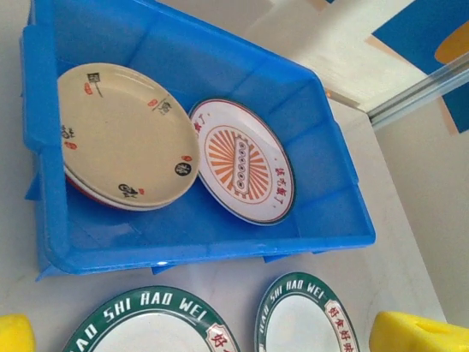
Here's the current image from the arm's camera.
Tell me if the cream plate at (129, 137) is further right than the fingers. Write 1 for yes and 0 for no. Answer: 0
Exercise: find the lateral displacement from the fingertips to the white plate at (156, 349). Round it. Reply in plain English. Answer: It's 4 cm to the left.
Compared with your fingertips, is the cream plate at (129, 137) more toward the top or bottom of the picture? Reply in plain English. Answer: The cream plate at (129, 137) is closer to the top edge than the fingertips.
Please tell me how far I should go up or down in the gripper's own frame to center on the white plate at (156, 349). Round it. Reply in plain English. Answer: Shift 16 cm down.
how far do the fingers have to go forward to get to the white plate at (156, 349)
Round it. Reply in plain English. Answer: 13 cm along the approach axis.
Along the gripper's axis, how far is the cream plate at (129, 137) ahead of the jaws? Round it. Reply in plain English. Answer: It's 26 cm.
